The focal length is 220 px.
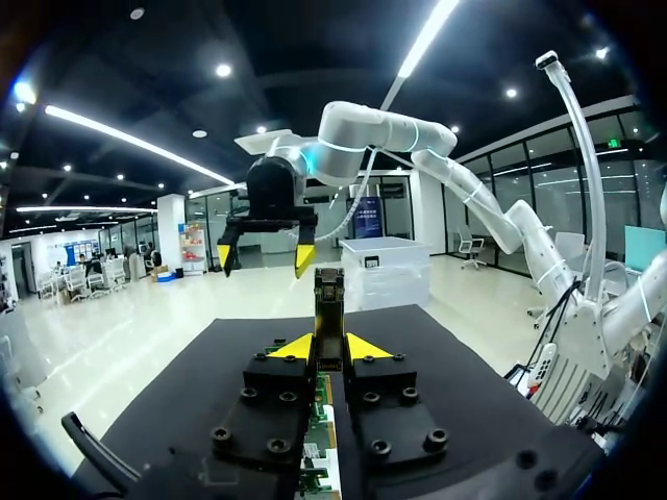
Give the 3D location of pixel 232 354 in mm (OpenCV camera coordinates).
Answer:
(-250, 246, 451)

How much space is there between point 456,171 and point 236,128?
3.40 m

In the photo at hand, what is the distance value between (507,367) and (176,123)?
456.0 centimetres

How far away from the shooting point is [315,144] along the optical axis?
1.312 feet

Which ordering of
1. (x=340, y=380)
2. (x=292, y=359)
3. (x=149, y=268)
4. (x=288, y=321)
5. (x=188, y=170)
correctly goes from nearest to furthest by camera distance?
(x=292, y=359), (x=340, y=380), (x=288, y=321), (x=188, y=170), (x=149, y=268)

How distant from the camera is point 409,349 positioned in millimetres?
443

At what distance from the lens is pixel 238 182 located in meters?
5.54

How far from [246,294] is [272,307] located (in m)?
0.90

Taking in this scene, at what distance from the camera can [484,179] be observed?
3897mm

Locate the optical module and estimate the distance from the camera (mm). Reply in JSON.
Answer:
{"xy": [329, 300], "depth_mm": 105}

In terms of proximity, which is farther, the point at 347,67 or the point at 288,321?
the point at 347,67

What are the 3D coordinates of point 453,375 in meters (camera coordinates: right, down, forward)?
(0.219, 0.226, 0.318)

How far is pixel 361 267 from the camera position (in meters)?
2.31

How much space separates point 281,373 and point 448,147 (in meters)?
0.67

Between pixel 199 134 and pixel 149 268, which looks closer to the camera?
pixel 199 134

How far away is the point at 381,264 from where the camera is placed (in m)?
2.33

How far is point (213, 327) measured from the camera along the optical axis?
1.952ft

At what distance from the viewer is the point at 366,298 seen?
2.33 meters
